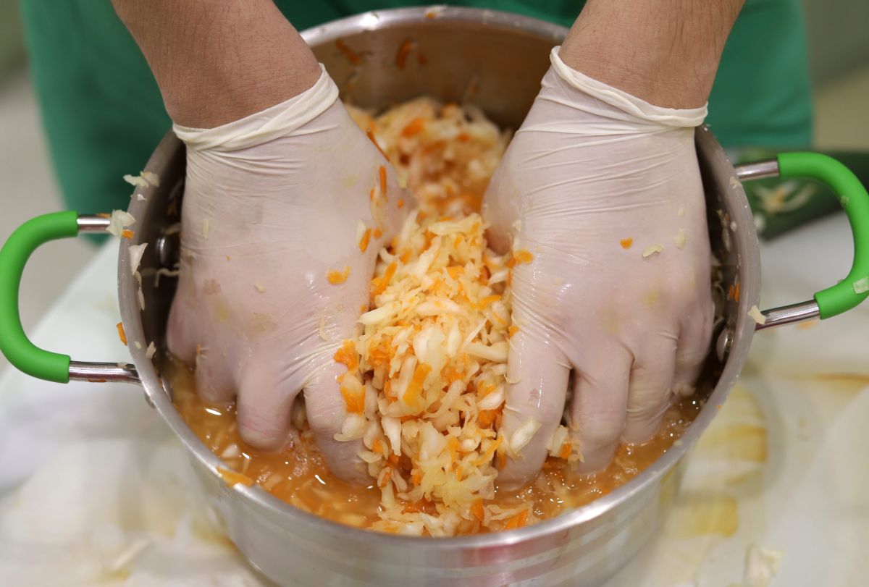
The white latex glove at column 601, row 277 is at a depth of 53 centimeters.
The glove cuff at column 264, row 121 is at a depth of 52 centimeters.
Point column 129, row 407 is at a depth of 64 centimeters.
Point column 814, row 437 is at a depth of 62 centimeters.
